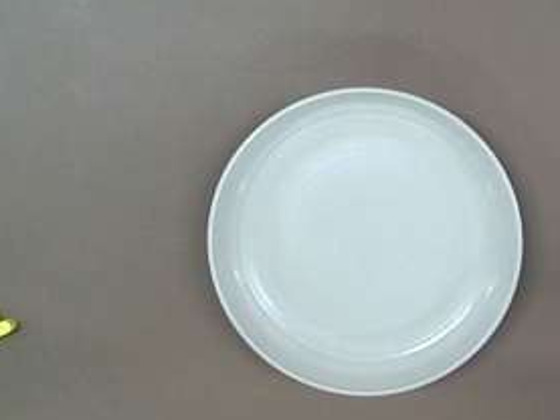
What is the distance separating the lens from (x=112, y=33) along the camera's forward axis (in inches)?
20.64

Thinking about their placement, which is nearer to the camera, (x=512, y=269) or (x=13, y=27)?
(x=512, y=269)

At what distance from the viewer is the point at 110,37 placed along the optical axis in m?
0.525

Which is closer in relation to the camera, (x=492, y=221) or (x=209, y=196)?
(x=492, y=221)

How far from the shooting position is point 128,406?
1.833ft

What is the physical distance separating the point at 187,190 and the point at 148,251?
1.93 inches

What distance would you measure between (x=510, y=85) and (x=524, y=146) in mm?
40

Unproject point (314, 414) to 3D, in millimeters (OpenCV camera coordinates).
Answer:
(24, 141, 537)

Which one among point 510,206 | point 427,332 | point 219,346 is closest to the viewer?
point 510,206

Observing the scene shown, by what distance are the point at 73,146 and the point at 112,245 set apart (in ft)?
0.225

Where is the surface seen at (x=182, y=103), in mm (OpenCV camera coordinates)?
(-60, -68, 523)

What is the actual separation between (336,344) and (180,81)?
19.7cm

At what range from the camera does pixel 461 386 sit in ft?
1.694

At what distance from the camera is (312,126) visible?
0.499 meters

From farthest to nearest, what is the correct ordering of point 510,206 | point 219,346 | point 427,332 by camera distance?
point 219,346 > point 427,332 > point 510,206

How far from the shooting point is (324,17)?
1.640ft

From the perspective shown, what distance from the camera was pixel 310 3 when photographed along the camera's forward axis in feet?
1.641

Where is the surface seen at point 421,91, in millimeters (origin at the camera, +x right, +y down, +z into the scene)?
(90, -76, 495)

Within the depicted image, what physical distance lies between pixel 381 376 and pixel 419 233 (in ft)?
0.323

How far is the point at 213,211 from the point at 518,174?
0.642ft

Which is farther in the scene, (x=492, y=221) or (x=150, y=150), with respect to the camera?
(x=150, y=150)

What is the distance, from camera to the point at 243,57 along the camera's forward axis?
51.2 centimetres

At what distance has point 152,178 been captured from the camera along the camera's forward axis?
53.3 centimetres
